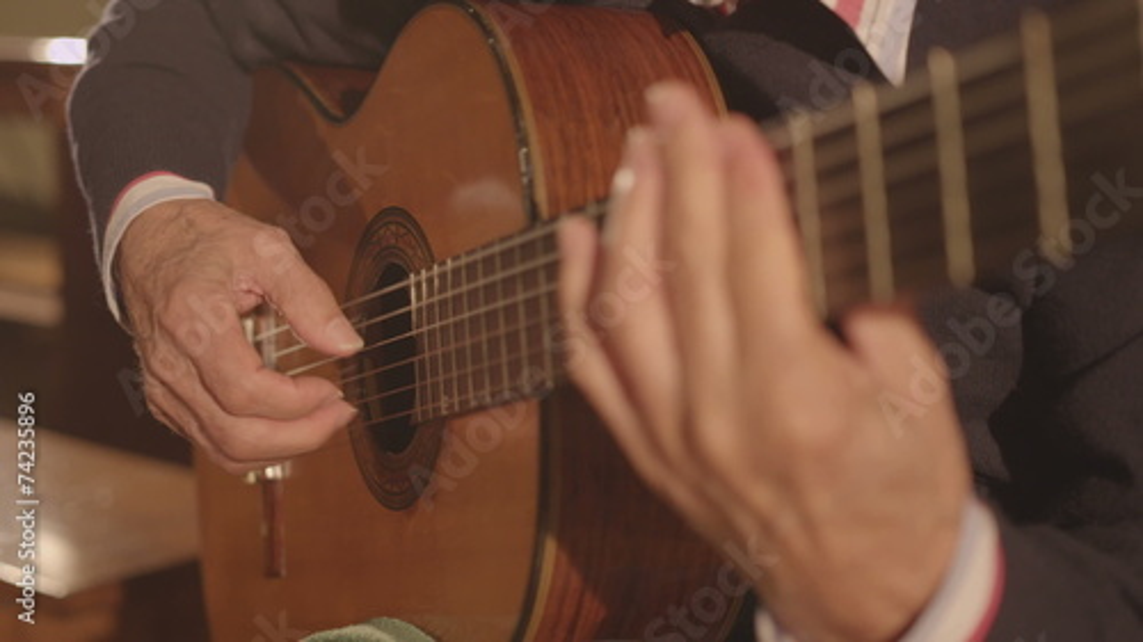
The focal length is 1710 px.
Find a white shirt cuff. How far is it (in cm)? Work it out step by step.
Location: (133, 211)
Edge pixels: (104, 293), (172, 174)
Size in pixels = sqrt((172 - 104)^2 + (293 - 174)^2) = 137 px
Actual size: about 6.9 cm
Depth = focal length * actual size / size in pixels = 1710 * 6.9 / 137 = 86.1 cm
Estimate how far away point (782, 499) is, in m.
0.54
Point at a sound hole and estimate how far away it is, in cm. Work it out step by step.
Location: (389, 364)
Edge pixels: (385, 211), (394, 508)
Size in pixels = sqrt((394 - 385)^2 + (508 - 211)^2) = 297 px
Actual size: about 13.2 cm
Depth = focal length * actual size / size in pixels = 1710 * 13.2 / 297 = 76.0 cm
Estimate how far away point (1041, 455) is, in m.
0.69
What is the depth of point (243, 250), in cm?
81.0
